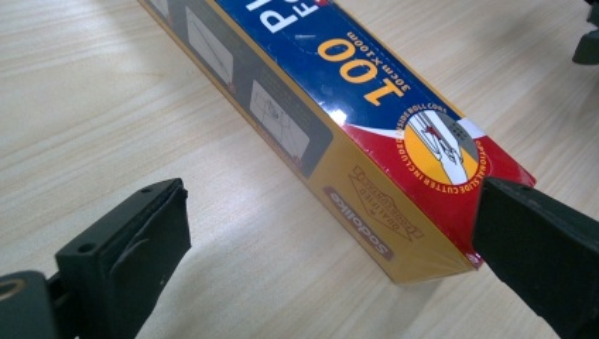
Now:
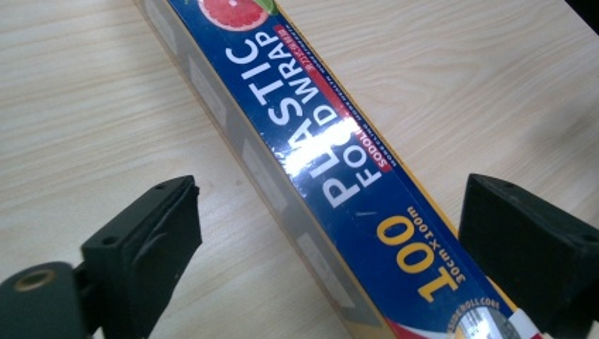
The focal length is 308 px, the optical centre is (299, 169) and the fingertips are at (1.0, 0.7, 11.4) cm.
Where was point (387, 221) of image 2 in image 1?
[328, 42]
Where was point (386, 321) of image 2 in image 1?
[334, 123]
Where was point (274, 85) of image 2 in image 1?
out of view
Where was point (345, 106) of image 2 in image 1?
out of view
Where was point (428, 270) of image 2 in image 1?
[373, 81]
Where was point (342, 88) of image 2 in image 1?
out of view
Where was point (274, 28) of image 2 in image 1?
out of view
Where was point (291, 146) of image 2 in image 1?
out of view
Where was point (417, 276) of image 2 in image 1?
[362, 85]
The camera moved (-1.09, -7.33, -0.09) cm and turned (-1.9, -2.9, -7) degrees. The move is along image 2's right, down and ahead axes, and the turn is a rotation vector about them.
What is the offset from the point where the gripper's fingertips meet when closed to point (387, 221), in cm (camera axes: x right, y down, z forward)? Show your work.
Match in image 1: (328, 42)
Lens distortion: small
Without the rotation = (328, 42) rotated by (1.9, 2.9, 7) degrees = (361, 34)
Disparity in y = 34 - 221 = -187 px
Pixels from centre = 34 - 169 = -135 px
Depth = (focal length × move down - pixels from centre × move ahead) / disparity = (308 × (-7.33) - (-135) × (-0.09)) / (-187) = (-2257.64 - 12.15) / (-187) = -2269.79 / (-187) = 12.1 cm
Right of the camera = (x - centre x) × depth / focal length = (387 - 299) × 12.1 / 308 = 3.5 cm
Down from the camera = (y - centre y) × depth / focal length = (221 - 169) × 12.1 / 308 = 2.0 cm
Offset = (right, down, depth) - fingertips = (3.5, 2.0, 12.1) - (1.0, 0.7, 11.4) = (2.5, 1.3, 0.7) cm
Is that point where the fingertips would close? maybe
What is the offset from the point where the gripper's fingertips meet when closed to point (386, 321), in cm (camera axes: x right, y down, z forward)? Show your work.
Match in image 1: (334, 123)
Lens distortion: small
Without the rotation = (334, 123) rotated by (1.9, 2.9, 7) degrees = (356, 118)
Disparity in y = 118 - 321 = -203 px
Pixels from centre = 118 - 169 = -51 px
Depth = (focal length × move down - pixels from centre × move ahead) / disparity = (308 × (-7.33) - (-51) × (-0.09)) / (-203) = (-2257.64 - 4.59) / (-203) = -2262.23 / (-203) = 11.1 cm
Right of the camera = (x - centre x) × depth / focal length = (386 - 299) × 11.1 / 308 = 3.1 cm
Down from the camera = (y - centre y) × depth / focal length = (321 - 169) × 11.1 / 308 = 5.5 cm
Offset = (right, down, depth) - fingertips = (3.1, 5.5, 11.1) - (1.0, 0.7, 11.4) = (2.1, 4.8, -0.3) cm
Is that point where the fingertips would close? no
